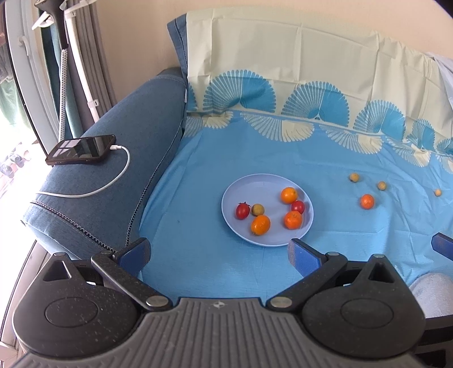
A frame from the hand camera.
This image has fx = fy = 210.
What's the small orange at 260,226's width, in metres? around 0.042m
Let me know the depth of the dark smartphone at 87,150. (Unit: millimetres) around 336mm
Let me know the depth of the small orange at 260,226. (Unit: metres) around 0.389m
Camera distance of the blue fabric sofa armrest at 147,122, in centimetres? around 47.8cm
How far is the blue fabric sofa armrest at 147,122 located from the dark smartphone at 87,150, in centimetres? around 18.3cm
